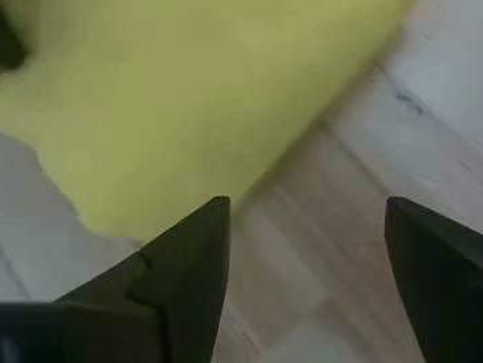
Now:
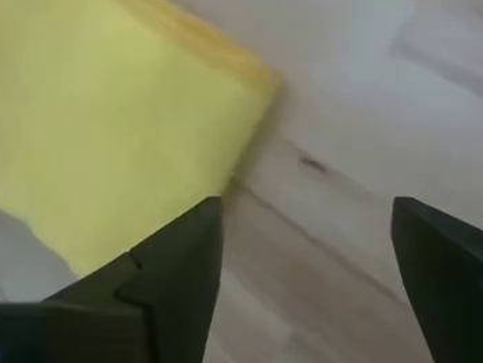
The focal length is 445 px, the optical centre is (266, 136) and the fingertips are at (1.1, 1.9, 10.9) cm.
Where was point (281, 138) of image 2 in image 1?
[384, 70]
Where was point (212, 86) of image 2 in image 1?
out of view
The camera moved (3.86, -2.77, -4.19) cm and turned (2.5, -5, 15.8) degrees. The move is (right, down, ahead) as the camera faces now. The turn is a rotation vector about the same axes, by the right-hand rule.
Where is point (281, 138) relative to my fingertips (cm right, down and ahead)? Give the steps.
In image 1: (384, 70)
Lens distortion: small
Corrected for the turn = (384, 70) rotated by (-2.5, 5, -15.8) degrees = (405, 53)
Disparity in x = 405 - 281 = 124 px
Pixels from centre = 405 - 266 = 139 px
Depth = (focal length × move right - pixels from centre × move ahead) / disparity = (445 × 3.86 - 139 × (-4.19)) / 124 = (1717.7 - (-582.41)) / 124 = 2300.11 / 124 = 18.5 cm
Right of the camera = (x - centre x) × depth / focal length = (281 - 266) × 18.5 / 445 = 0.6 cm
Down from the camera = (y - centre y) × depth / focal length = (138 - 136) × 18.5 / 445 = 0.1 cm
From the fingertips = (right, down, depth) - fingertips = (0.6, 0.1, 18.5) - (1.1, 1.9, 10.9) = (-0.5, -1.8, 7.6) cm
Would closing now pinch that exact spot? no
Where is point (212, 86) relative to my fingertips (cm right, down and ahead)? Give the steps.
In image 1: out of view, so can't triangulate
Estimated depth ≈ 17.1 cm
Right of the camera = (x - centre x) × depth / focal length = (212 - 266) × 17.1 / 445 = -2.1 cm
Down from the camera = (y - centre y) × depth / focal length = (86 - 136) × 17.1 / 445 = -1.9 cm
From the fingertips = (right, down, depth) - fingertips = (-2.1, -1.9, 17.1) - (1.1, 1.9, 10.9) = (-3.2, -3.8, 6.2) cm
Would closing now pinch that exact spot? no
